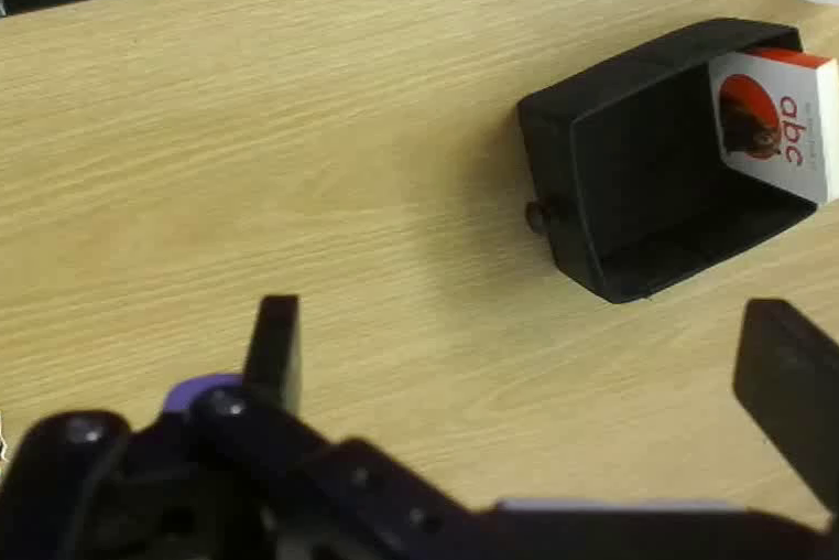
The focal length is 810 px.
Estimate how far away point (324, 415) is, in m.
0.586
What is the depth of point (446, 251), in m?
0.567
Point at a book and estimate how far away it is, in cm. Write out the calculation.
Position in the image: (777, 89)
Edge pixels: (768, 47), (795, 194)
Span in the image = sqrt((795 - 768)**2 + (194 - 47)**2) = 149 px
True span ~ 9.7 cm
Depth = focal length * true span / span in the image = 810 * 9.7 / 149 = 52.7 cm
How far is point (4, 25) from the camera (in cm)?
44.9
